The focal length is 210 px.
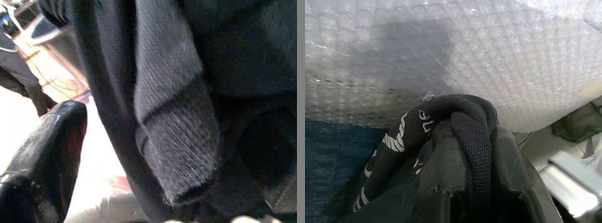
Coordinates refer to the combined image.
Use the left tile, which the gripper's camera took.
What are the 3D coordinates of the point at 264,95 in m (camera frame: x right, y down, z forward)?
(0.040, -0.005, 0.073)

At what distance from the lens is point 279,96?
0.073 metres

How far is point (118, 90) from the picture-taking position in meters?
0.082

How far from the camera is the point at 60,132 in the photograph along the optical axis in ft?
0.221

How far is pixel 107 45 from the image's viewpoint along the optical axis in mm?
77

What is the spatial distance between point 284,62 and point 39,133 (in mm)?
78

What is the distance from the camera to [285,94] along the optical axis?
0.238 feet

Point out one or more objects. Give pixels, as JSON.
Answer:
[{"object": "garment", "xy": [172, 120]}]

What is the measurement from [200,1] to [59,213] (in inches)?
2.98

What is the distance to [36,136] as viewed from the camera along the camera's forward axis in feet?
0.205

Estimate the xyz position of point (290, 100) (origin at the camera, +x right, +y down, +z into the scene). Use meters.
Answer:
(0.048, -0.004, 0.072)

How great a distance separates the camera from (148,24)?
0.208ft

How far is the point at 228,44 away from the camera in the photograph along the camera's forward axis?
0.214ft

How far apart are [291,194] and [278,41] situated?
0.047 meters

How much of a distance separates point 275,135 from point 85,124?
78 millimetres
